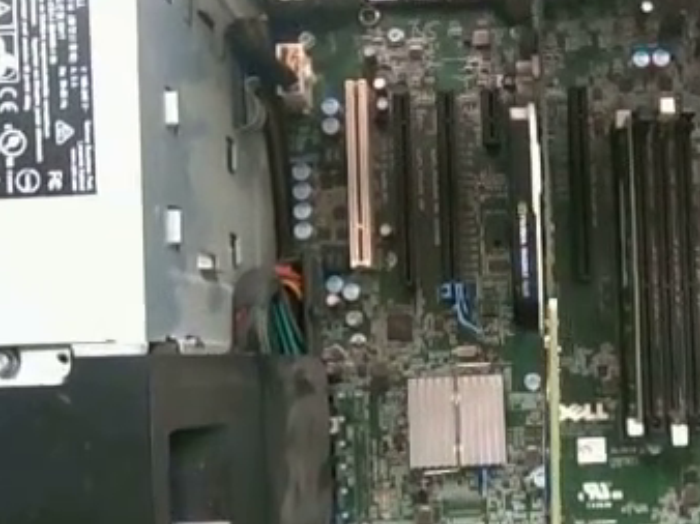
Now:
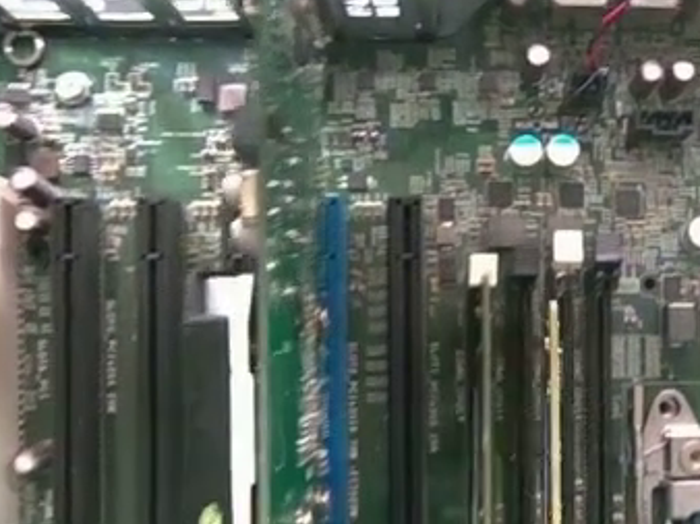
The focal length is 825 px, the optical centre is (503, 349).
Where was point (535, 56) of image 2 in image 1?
[645, 7]
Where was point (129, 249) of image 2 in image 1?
[431, 120]
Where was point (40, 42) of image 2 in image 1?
[377, 13]
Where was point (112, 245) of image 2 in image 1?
[418, 120]
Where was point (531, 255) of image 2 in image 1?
[647, 112]
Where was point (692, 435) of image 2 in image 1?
out of view
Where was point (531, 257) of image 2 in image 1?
[647, 113]
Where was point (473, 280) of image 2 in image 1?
[618, 124]
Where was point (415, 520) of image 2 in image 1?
[589, 258]
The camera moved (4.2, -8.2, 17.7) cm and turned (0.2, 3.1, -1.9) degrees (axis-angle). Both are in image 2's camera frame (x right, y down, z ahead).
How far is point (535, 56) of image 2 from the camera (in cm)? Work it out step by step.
Match in image 1: (645, 7)
Lens distortion: small
With the camera's turn undone = (645, 7) rotated by (-0.2, -3.1, 1.9) degrees = (610, 17)
Shift in x = 610 - 535 = 75 px
Pixels from centre = 610 - 503 = 107 px
Depth = (focal length · move right - pixels from centre · move ahead) / shift = (825 · 4.2 - 107 · 17.7) / 75 = (3465 - 1893.9) / 75 = 1571.1 / 75 = 20.9 cm
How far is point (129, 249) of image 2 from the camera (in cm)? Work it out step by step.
Match in image 1: (431, 120)
Lens distortion: small
With the camera's turn undone = (431, 120) rotated by (-0.2, -3.1, 1.9) degrees = (394, 119)
Shift in x = 394 - 129 = 265 px
Pixels from centre = 394 - 503 = -109 px
Depth = (focal length · move right - pixels from centre · move ahead) / shift = (825 · 4.2 - (-109) · 17.7) / 265 = (3465 - (-1929.3)) / 265 = 5394.3 / 265 = 20.4 cm
